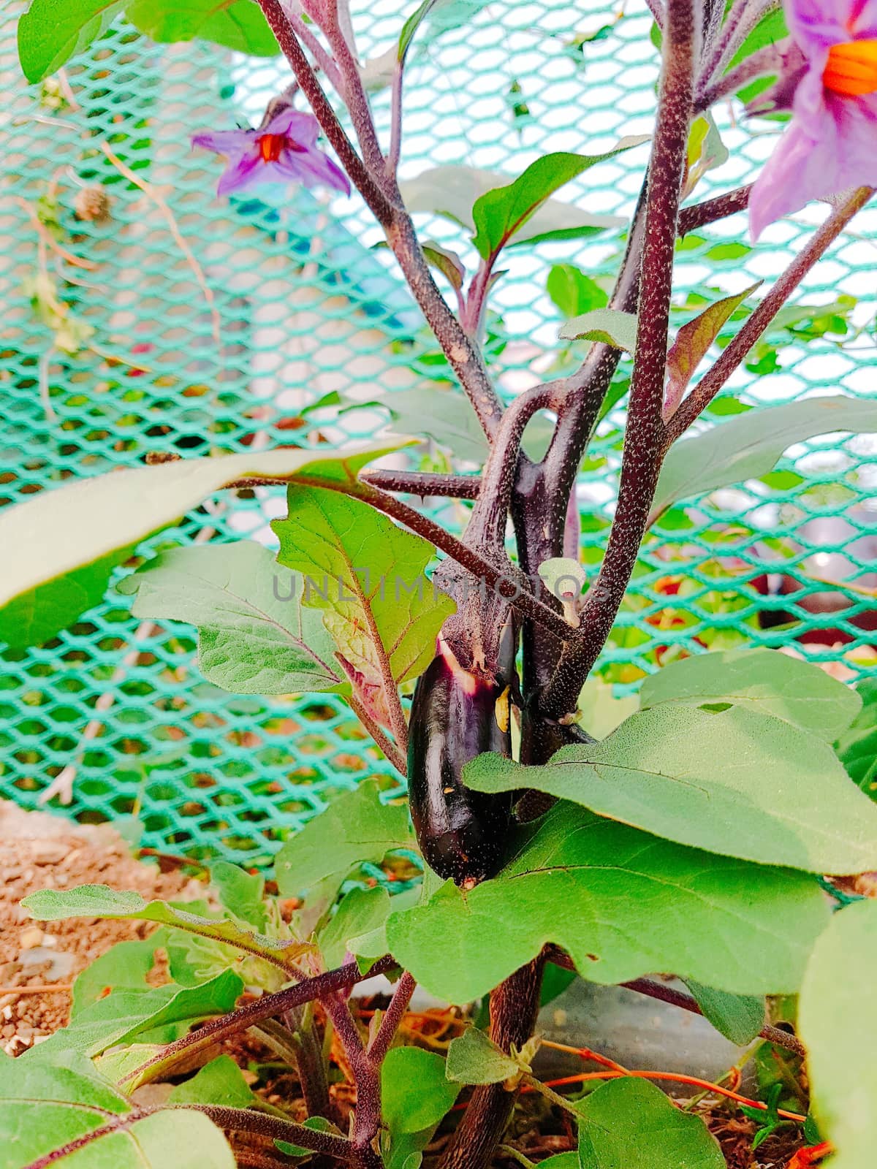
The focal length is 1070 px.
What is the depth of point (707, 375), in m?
0.300
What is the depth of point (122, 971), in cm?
43.3
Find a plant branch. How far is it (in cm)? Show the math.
Position in the image: (253, 1016)
Endpoints: (120, 1081), (389, 956)
Span in pixels = √((389 - 120)² + (1081 - 956)²) = 297 px
Actual span ≈ 9.0 cm
Depth = focal length · actual span / span in pixels = 1070 · 9.0 / 297 = 32.4 cm
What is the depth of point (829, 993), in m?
0.206
